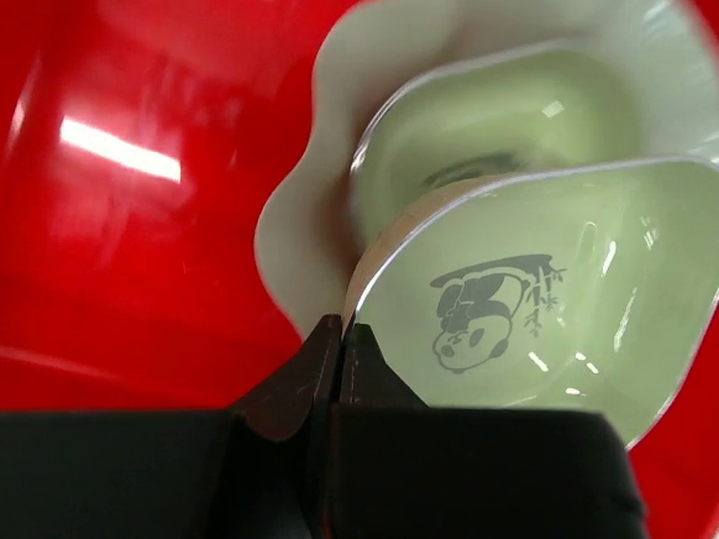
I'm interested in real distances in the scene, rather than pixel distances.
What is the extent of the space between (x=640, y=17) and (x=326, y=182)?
0.484 feet

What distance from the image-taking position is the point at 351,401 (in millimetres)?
83

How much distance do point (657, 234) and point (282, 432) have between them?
17.2 cm

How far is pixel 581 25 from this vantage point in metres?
0.198

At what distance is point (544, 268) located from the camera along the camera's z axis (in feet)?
0.607

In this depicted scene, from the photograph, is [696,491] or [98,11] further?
[696,491]

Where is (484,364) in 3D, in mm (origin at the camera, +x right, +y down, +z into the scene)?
(51, 39, 197)

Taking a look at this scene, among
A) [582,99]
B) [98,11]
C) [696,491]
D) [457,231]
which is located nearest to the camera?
[457,231]

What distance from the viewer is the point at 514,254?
178mm

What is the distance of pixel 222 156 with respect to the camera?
0.725ft

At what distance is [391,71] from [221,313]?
0.137m

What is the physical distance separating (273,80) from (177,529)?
0.709ft

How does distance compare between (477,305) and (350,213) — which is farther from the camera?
(350,213)

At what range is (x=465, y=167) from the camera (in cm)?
22.7

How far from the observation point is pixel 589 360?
20.9cm

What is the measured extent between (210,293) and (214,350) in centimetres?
3.0

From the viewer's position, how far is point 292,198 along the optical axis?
0.175 meters

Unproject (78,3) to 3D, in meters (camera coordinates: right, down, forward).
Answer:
(-0.109, -0.103, 0.188)

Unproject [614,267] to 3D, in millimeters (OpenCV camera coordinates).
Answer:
(103, -1, 193)

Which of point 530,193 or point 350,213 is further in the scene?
point 350,213

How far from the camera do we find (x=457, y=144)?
8.68 inches

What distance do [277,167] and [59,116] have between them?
0.295ft

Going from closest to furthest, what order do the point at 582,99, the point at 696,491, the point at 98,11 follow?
the point at 98,11 → the point at 582,99 → the point at 696,491
